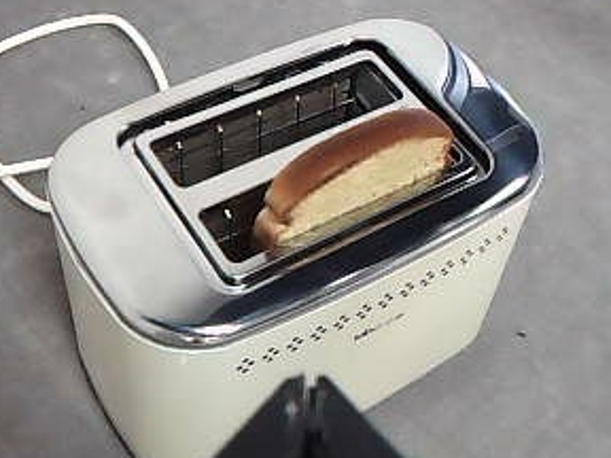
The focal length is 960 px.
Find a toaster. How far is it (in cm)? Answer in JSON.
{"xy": [194, 319], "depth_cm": 42.7}
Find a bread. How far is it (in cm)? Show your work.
Pixel: (387, 157)
Edges: (258, 218), (447, 127)
Span in the image = √((447 - 258)² + (218 - 127)²) = 210 px
Actual span ≈ 10.3 cm
Depth = focal length × actual span / span in the image = 960 × 10.3 / 210 = 47.1 cm
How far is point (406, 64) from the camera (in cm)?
54.4
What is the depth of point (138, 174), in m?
0.47
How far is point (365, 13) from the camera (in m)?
0.85
